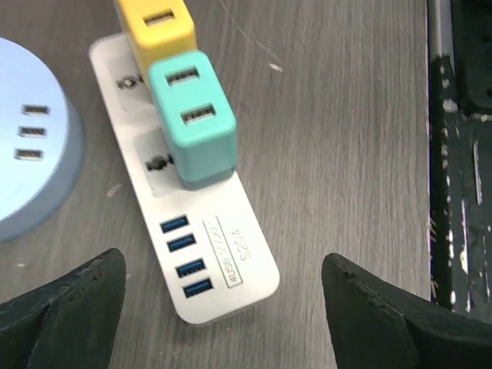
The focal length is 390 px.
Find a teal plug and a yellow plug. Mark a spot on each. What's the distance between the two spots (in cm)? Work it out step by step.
Teal plug: at (199, 122), depth ≈ 14.4 cm
Yellow plug: at (153, 13), depth ≈ 15.8 cm
Difference in the image plane ≈ 5.2 cm
Depth difference = 15.8 - 14.4 = 1.4 cm
Total distance = √(difference in the image plane² + depth difference²) = √(5.2² + 1.4²) = 5.4 cm
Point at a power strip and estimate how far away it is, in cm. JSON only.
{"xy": [208, 242], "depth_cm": 17.8}
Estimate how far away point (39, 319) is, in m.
0.082
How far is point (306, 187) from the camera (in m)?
0.219
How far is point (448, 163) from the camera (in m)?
0.226
